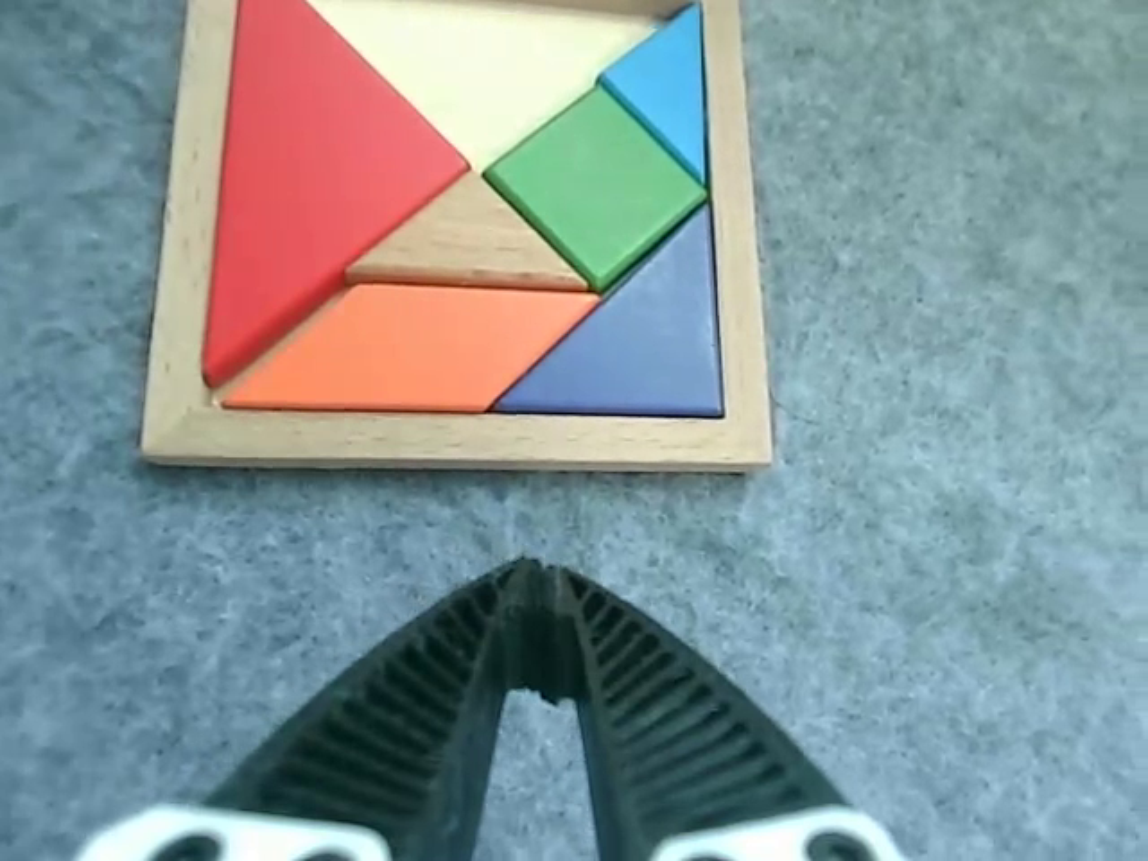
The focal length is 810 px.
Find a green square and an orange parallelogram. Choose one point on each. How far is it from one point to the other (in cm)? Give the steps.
Green square: pixel (591, 178), depth ~ 17.7 cm
Orange parallelogram: pixel (406, 348), depth ~ 16.2 cm
Offset across the image ~ 5.3 cm
Depth offset = 17.7 - 16.2 = 1.5 cm
Straight-line distance = sqrt(offset across the image**2 + depth offset**2) = sqrt(5.3**2 + 1.5**2) = 5.5 cm
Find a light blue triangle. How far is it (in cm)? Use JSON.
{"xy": [662, 81], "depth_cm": 18.7}
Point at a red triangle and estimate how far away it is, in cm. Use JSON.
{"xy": [314, 160], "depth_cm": 16.8}
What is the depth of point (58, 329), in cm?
15.8
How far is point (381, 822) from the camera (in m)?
0.08
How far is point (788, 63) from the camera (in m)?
0.21
